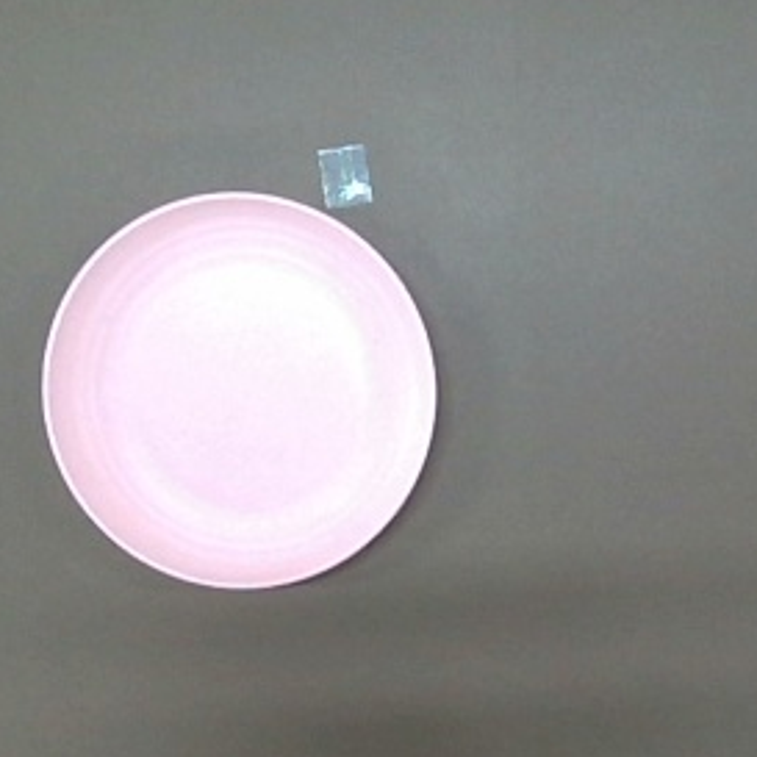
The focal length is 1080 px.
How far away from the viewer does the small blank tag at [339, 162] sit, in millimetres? 546 millimetres
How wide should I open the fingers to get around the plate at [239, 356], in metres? 0.196 metres
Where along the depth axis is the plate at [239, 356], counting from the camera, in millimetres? 552 millimetres
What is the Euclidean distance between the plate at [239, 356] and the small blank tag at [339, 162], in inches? 4.4 inches
